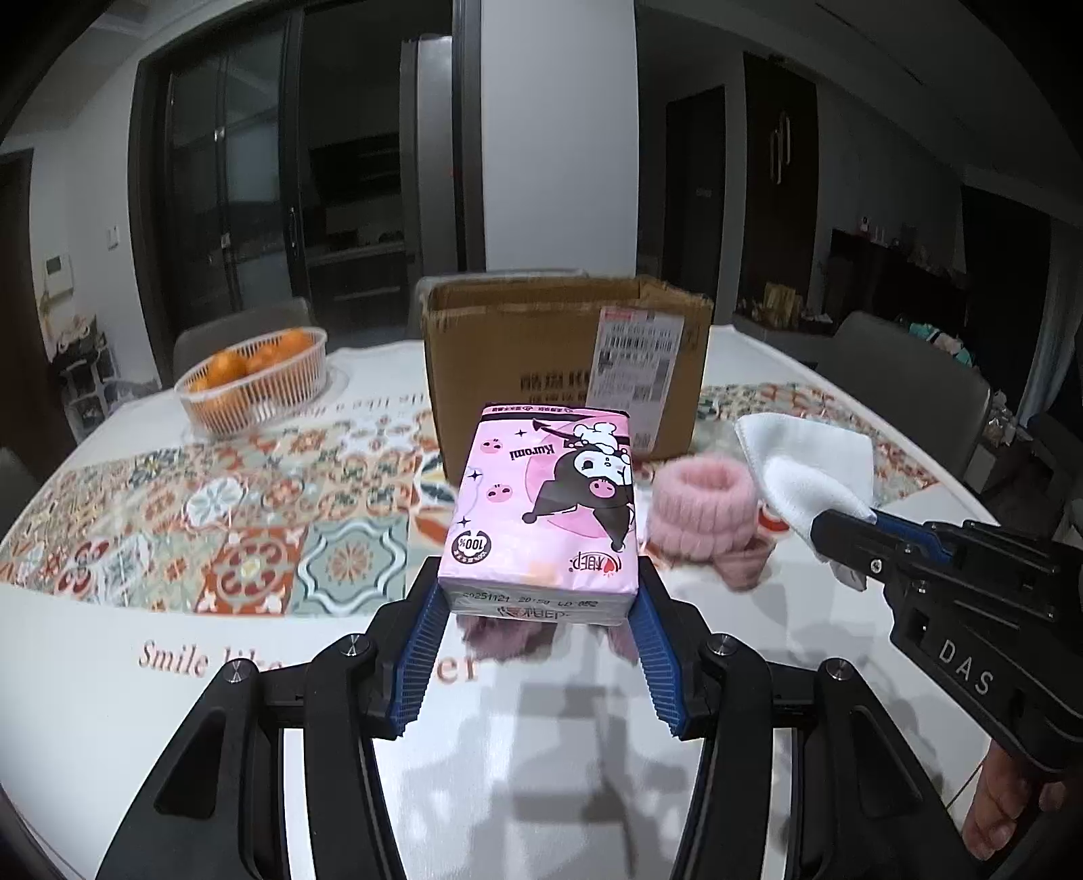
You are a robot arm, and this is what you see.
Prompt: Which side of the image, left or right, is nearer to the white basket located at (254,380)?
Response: left

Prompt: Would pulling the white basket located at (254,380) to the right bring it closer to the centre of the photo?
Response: yes

